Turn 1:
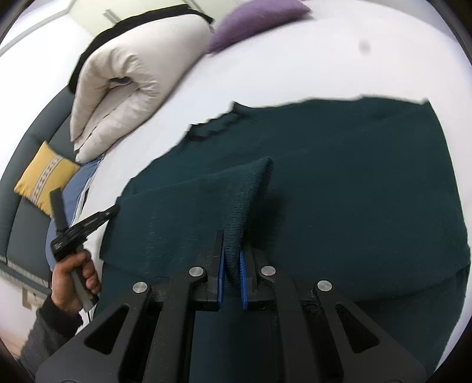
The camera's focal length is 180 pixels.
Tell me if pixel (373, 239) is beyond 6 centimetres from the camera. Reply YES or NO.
YES
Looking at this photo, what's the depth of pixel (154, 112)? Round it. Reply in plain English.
The camera sees pixel (154, 112) at a depth of 54 centimetres.
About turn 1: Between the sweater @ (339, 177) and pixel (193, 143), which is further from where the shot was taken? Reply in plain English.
Of pixel (193, 143) and the sweater @ (339, 177), the more remote from the camera is pixel (193, 143).
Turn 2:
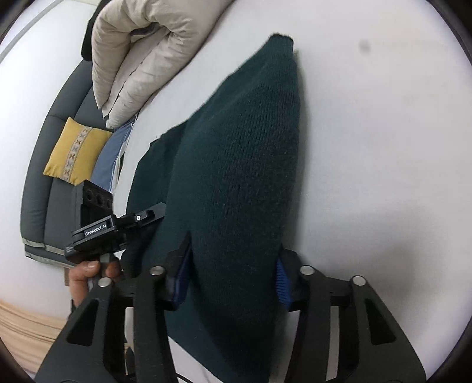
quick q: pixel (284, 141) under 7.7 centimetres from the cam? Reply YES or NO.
NO
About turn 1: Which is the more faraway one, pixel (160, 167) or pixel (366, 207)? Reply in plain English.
Looking at pixel (160, 167) and pixel (366, 207), the one further back is pixel (160, 167).
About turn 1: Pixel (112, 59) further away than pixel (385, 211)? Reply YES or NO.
YES
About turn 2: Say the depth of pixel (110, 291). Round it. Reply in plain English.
The picture puts pixel (110, 291) at a depth of 6 centimetres.
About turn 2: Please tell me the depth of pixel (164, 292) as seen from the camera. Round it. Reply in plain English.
The camera is separated from pixel (164, 292) by 7 centimetres.
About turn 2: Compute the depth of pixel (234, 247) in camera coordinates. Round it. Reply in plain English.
The camera is separated from pixel (234, 247) by 10 centimetres.
